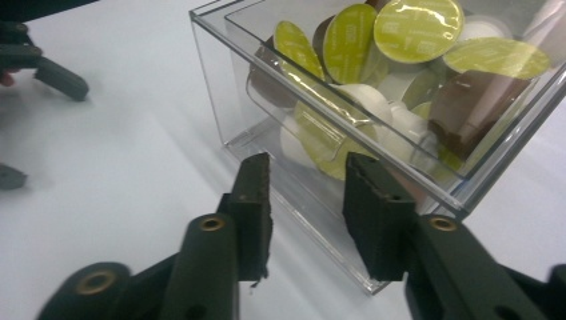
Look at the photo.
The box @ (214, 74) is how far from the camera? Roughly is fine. Its depth is about 18 centimetres.
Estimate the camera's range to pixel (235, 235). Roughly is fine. 7 centimetres or so.
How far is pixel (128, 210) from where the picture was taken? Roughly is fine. It's about 21 centimetres away.
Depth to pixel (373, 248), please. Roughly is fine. Estimated at 8 centimetres.
